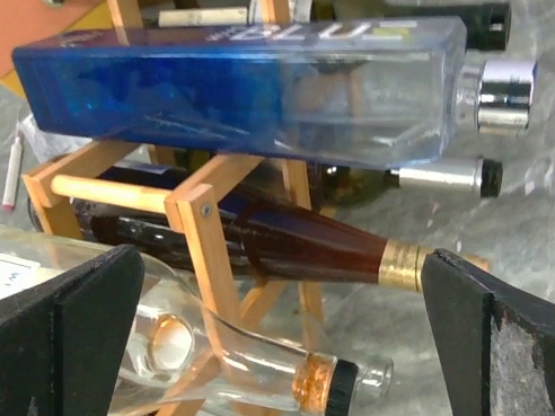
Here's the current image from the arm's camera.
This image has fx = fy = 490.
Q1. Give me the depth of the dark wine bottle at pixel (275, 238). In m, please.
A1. 0.316 m.

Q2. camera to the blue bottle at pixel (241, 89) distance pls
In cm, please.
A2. 24.5 cm.

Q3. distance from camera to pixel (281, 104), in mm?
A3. 238 mm.

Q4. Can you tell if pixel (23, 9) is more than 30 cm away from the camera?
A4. Yes.

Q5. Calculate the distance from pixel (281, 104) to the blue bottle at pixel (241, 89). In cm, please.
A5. 2.3 cm.

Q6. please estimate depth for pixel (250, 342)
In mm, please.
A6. 249 mm.

